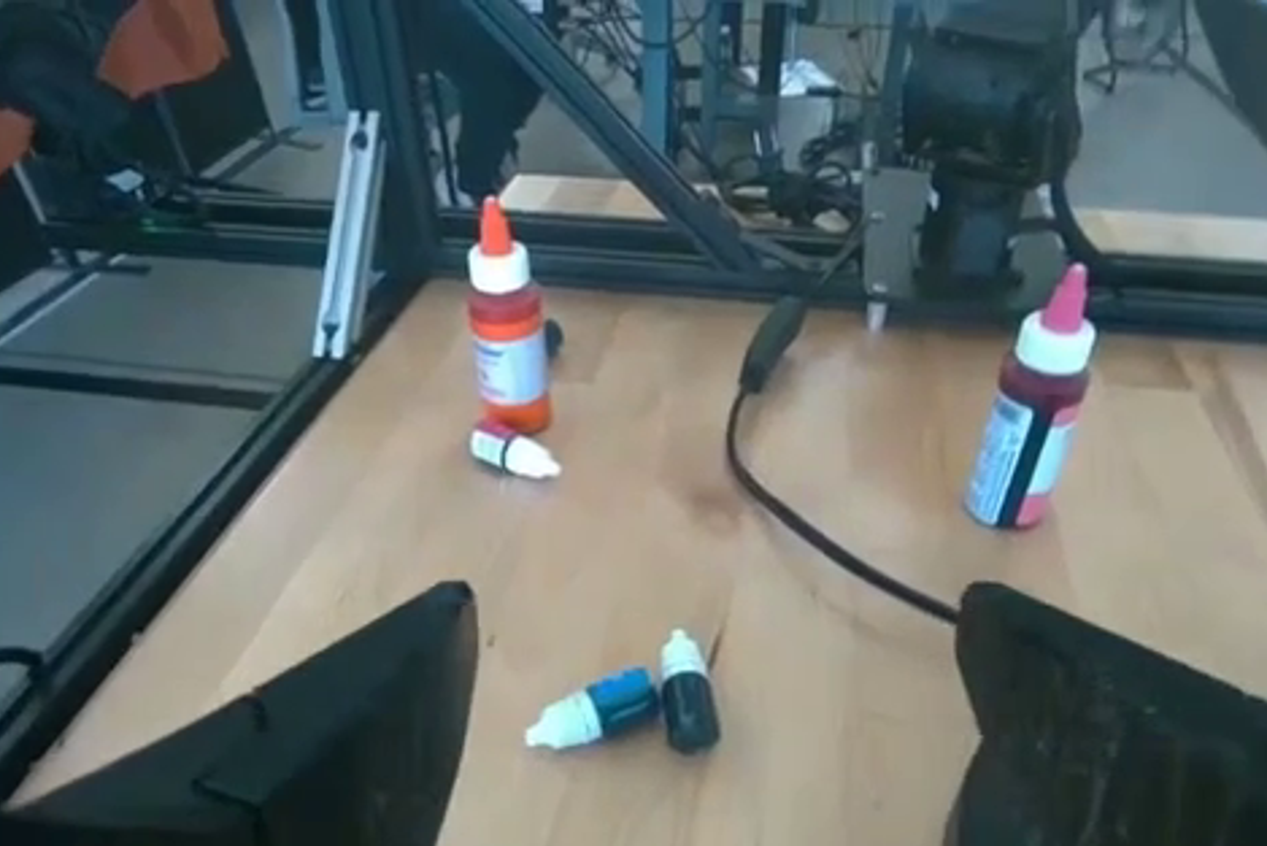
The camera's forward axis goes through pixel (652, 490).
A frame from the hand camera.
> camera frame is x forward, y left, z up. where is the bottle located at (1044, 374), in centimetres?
34.6, -15.5, 4.3
